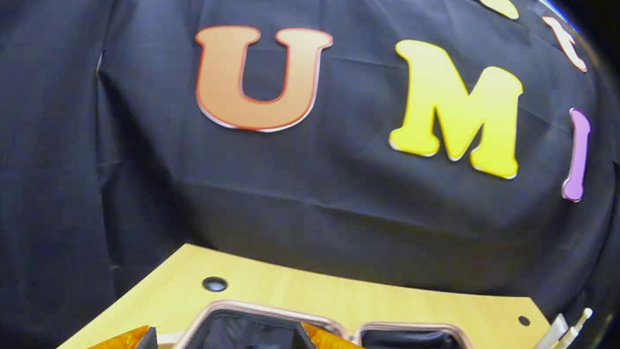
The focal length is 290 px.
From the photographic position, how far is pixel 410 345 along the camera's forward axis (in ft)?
1.207

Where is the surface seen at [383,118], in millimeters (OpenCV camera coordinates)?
(162, -135, 579)

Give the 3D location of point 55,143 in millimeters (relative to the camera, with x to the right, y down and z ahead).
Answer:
(-581, -115, 459)

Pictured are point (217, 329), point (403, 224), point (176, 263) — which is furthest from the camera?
point (403, 224)

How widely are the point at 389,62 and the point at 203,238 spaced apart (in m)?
0.643

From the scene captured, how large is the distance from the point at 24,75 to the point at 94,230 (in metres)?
0.505

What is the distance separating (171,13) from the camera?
1.776 feet

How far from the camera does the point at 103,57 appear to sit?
1.779ft

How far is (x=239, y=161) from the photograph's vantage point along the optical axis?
23.68 inches

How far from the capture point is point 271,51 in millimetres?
573

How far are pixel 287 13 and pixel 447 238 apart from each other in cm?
68.5

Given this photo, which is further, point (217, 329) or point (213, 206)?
point (213, 206)

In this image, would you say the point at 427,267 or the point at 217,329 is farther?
the point at 427,267

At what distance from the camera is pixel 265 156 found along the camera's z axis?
0.599 meters

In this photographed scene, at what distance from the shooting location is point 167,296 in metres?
0.384

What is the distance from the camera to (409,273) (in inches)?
24.80

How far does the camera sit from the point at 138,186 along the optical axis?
2.014 ft

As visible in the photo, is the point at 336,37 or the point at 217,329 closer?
the point at 217,329

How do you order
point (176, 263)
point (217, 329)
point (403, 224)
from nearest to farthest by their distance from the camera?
point (217, 329) → point (176, 263) → point (403, 224)

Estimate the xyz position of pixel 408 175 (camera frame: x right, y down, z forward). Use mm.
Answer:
(216, -3, 589)

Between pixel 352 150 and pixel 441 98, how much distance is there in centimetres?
25.4

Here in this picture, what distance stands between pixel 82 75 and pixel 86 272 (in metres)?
0.605

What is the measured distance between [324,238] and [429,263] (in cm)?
28.0
